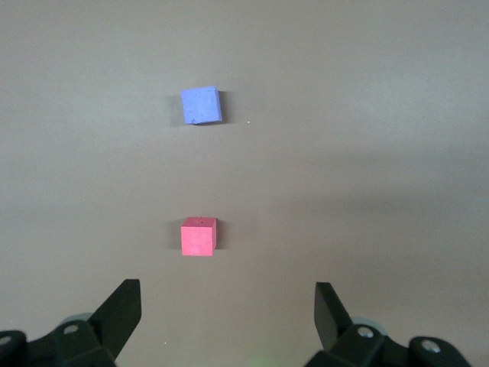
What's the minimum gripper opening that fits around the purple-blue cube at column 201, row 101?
around 6.3cm

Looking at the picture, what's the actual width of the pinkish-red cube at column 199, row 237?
around 6.6cm

